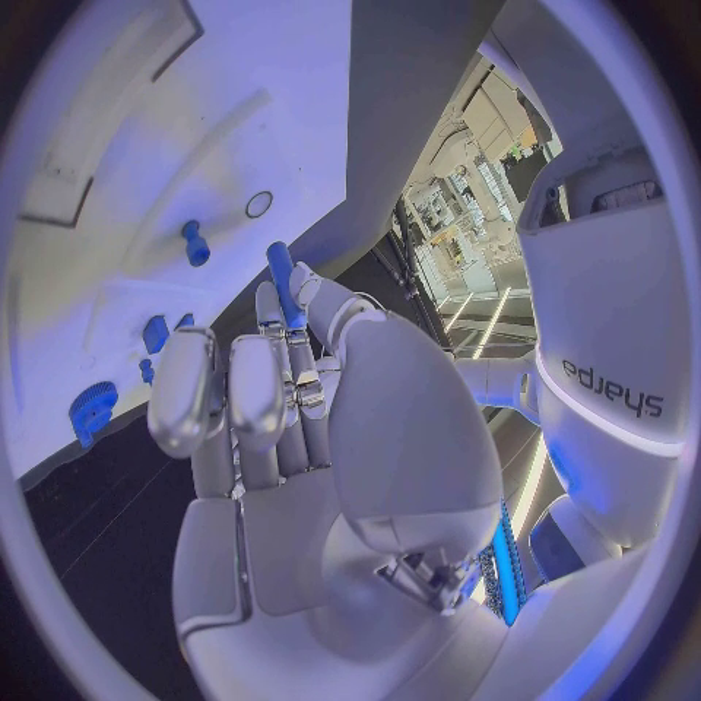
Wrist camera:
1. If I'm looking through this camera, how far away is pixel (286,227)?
Maybe 17.8 cm.
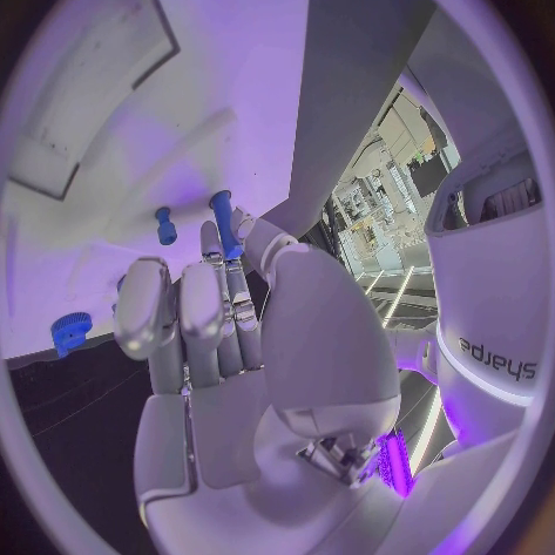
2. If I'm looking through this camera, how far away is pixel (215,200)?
Maybe 11.8 cm.
